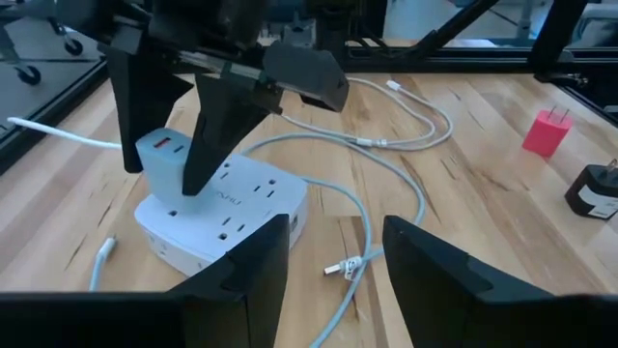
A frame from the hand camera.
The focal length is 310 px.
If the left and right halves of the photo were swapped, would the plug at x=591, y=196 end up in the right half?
no

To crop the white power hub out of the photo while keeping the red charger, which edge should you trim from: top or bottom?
bottom

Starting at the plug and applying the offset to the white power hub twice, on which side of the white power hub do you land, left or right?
left

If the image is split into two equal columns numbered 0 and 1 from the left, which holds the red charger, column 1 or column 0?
column 1

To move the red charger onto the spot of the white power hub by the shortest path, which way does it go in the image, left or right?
left

